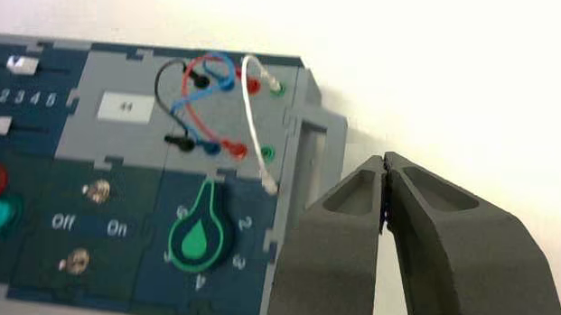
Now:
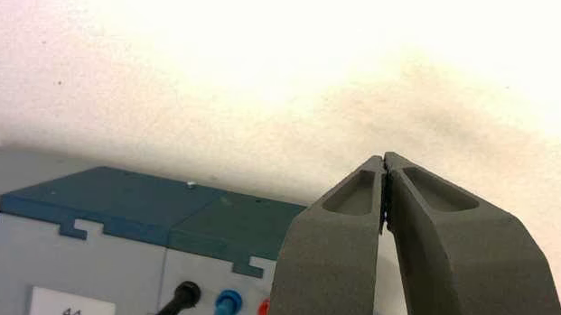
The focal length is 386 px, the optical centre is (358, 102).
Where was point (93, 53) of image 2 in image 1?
[142, 9]
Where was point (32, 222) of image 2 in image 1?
[110, 54]
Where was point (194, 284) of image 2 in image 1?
[207, 76]
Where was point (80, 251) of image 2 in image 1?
[138, 67]
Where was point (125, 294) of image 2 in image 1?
[163, 89]
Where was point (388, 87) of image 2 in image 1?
[330, 14]
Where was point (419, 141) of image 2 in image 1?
[350, 43]
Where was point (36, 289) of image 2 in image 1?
[106, 92]
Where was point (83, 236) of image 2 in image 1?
[141, 58]
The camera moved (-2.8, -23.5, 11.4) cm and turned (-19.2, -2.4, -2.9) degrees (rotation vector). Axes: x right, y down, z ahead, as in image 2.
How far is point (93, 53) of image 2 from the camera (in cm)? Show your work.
Same point in image 1: (142, 9)
Lens distortion: small
Corrected for the turn = (142, 9) rotated by (19.2, 2.4, 2.9) degrees = (140, -155)
Disparity in y = -155 - 53 = -208 px
Pixels from centre = -155 - 102 = -257 px
Depth = (focal length · move down - pixels from centre · move ahead) / disparity = (386 · (-23.5) - (-257) · 11.4) / (-208) = (-9071 - (-2929.8)) / (-208) = -6141.2 / (-208) = 29.5 cm
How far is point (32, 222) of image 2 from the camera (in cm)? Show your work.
Same point in image 1: (110, 54)
Lens distortion: small
Corrected for the turn = (110, 54) rotated by (19.2, 2.4, 2.9) degrees = (113, -99)
Disparity in y = -99 - 222 = -321 px
Pixels from centre = -99 - 102 = -201 px
Depth = (focal length · move down - pixels from centre · move ahead) / disparity = (386 · (-23.5) - (-201) · 11.4) / (-321) = (-9071 - (-2291.4)) / (-321) = -6779.6 / (-321) = 21.1 cm
